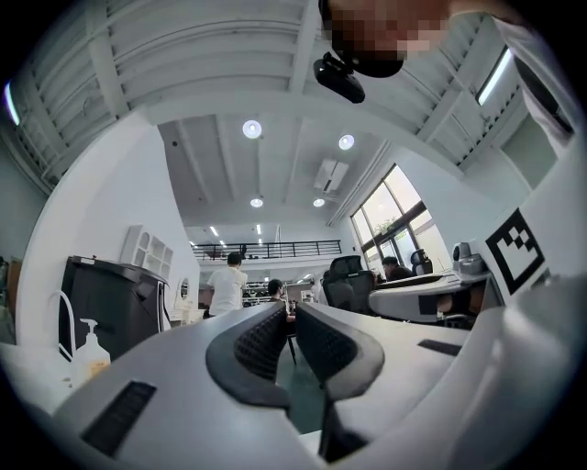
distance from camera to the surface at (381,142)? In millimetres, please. The depth is 3598 millimetres.
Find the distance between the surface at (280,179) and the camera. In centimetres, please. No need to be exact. I'd estimate 596 centimetres.
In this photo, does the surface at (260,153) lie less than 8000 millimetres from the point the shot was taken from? yes
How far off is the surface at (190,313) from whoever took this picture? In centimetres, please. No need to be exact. Estimated at 233 centimetres.
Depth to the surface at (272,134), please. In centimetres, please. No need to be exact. Around 419 centimetres.
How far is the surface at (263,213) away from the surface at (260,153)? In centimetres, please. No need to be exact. My estimate is 298 centimetres.
